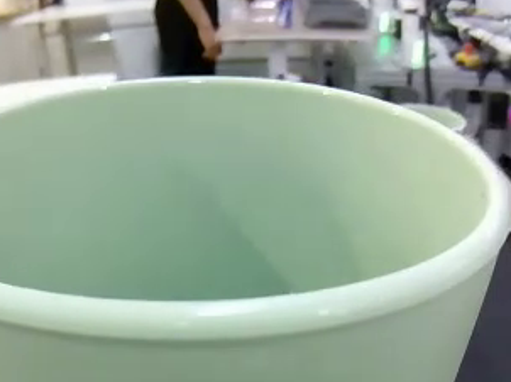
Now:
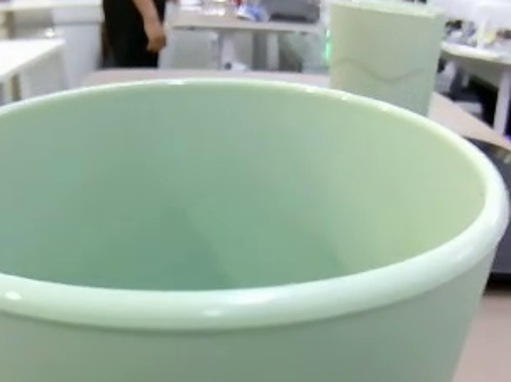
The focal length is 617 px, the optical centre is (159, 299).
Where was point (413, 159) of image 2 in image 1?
on the gripper
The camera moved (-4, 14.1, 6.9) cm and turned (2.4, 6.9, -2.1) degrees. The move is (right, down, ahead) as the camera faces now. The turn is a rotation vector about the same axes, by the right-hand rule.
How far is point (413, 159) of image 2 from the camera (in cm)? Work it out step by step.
Same point in image 1: it moves with the camera, so can't triangulate
Depth ≈ 9.1 cm
